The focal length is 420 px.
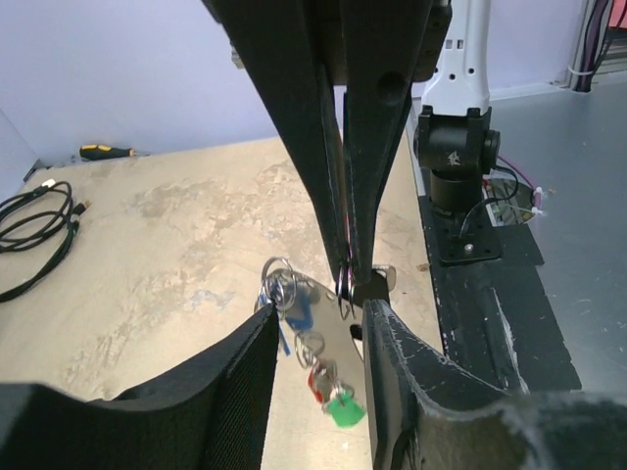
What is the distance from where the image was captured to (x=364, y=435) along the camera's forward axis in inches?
14.48

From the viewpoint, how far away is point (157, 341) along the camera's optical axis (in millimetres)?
493

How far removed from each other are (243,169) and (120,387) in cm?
37.8

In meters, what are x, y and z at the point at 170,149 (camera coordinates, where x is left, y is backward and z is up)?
(0.282, -0.864, 0.171)

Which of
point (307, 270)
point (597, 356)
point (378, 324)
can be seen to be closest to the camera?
point (378, 324)

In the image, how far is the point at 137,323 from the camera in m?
0.517

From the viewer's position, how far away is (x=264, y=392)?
0.110 m

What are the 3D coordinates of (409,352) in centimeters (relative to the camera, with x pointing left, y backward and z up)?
(-2.2, -9.5, -2.7)

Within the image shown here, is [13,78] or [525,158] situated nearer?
[525,158]

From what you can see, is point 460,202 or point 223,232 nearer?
point 460,202

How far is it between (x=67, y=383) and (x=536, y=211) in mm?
576

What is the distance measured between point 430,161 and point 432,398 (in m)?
0.406

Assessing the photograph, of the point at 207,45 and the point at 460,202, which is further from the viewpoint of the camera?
the point at 207,45

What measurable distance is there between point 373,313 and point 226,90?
0.716m

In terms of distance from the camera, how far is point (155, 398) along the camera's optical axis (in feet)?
0.225

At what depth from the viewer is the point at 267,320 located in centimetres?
12.3

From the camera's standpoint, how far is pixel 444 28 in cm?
12.8

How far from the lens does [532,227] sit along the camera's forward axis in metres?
0.483

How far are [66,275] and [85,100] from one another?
1.210 ft

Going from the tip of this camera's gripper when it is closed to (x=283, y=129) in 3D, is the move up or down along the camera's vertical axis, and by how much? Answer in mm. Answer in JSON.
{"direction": "up", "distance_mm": 55}

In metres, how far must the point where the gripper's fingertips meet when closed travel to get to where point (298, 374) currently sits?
0.299

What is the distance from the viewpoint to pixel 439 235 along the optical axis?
50.2 centimetres

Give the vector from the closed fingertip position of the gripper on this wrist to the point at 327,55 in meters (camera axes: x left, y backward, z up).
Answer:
(0.001, 0.040, 0.072)

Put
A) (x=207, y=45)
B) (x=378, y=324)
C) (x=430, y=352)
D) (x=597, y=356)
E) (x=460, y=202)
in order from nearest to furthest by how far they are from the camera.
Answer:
(x=430, y=352), (x=378, y=324), (x=597, y=356), (x=460, y=202), (x=207, y=45)

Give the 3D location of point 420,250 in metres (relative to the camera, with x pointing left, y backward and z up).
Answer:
(-0.132, -0.506, -0.019)

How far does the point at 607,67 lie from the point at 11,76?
1056mm

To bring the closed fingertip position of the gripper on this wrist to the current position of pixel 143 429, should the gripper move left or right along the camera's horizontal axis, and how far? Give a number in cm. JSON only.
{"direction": "left", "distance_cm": 2.3}
